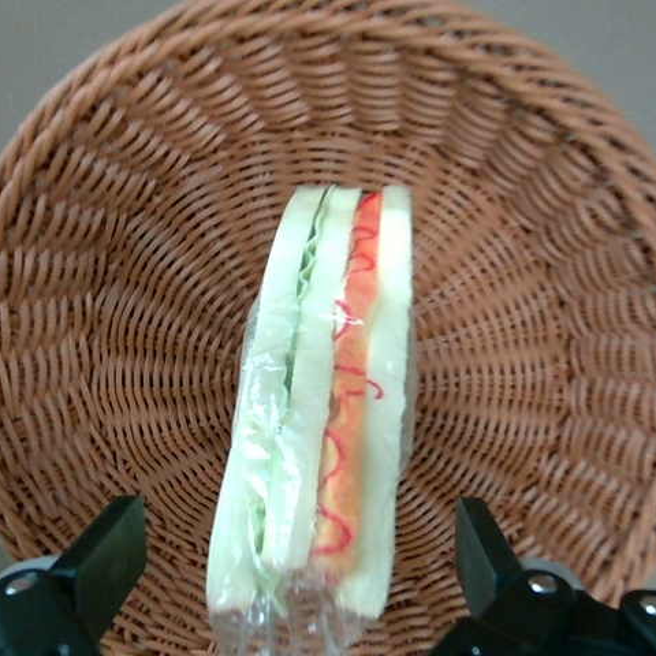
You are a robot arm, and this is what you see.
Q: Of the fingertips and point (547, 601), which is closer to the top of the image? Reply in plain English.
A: The fingertips are closer to the top edge than point (547, 601).
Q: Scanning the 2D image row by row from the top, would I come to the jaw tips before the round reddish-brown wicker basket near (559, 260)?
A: no
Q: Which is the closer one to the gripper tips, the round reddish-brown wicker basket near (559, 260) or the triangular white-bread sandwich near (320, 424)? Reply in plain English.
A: closer: the triangular white-bread sandwich
